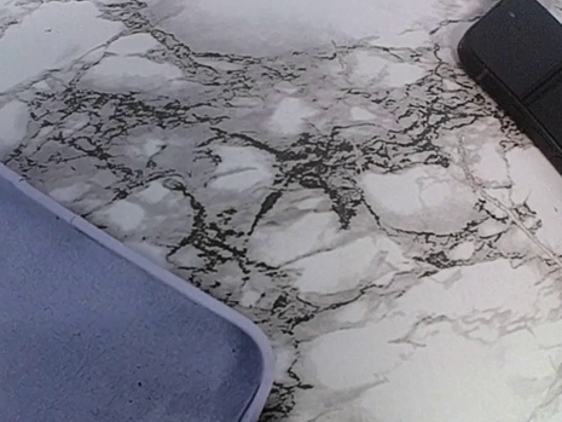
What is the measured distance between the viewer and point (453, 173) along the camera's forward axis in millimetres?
127

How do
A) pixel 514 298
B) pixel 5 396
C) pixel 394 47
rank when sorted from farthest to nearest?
pixel 394 47 > pixel 514 298 > pixel 5 396

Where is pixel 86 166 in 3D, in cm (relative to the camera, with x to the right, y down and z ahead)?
(-5.8, -1.4, 11.3)

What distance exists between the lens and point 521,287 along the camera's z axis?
4.63 inches

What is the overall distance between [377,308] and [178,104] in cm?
8.6

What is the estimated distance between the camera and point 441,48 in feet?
0.473

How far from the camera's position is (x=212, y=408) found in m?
0.095

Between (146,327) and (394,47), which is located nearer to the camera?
(146,327)

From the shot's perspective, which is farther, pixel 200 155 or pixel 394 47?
pixel 394 47

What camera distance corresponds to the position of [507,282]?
0.118 metres

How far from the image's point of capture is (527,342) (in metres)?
0.112

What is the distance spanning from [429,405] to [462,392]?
0.012 metres

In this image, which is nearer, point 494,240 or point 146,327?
point 146,327

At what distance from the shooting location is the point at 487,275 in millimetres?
117

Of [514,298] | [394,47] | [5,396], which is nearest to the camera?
[5,396]

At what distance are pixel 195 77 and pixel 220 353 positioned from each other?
8.6 cm

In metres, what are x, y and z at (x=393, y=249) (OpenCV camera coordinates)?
(0.033, 0.011, 0.116)

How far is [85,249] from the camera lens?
10.3cm

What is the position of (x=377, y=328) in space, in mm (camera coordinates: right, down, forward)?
(27, 32, 108)

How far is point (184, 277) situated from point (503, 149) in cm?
11.8

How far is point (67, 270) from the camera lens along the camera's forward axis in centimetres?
10.1

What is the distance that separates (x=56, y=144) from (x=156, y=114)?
3.4cm

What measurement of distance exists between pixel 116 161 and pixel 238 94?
0.043 meters
